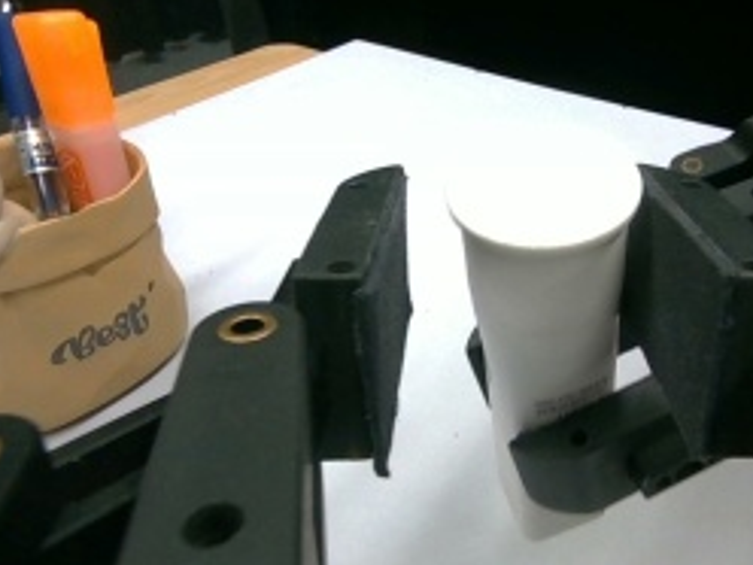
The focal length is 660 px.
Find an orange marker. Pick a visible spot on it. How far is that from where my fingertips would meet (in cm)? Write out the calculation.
Where the fingertips would meet: pixel (529, 264), depth ≈ 11.2 cm
Orange marker: pixel (56, 31), depth ≈ 20.8 cm
Forward = object depth - fingertip depth = 20.8 - 11.2 = 9.6 cm
Right of the fingertips ≈ -14.2 cm
Down from the fingertips ≈ -7.2 cm
Distance = sqrt(forward^2 + right^2 + down^2) = sqrt(9.6^2 + (-14.2)^2 + (-7.2)^2) = 18.6 cm
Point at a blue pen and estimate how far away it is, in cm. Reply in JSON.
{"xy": [34, 144], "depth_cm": 22.9}
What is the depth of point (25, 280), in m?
0.194
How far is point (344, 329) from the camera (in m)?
0.082
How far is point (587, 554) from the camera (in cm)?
19.8
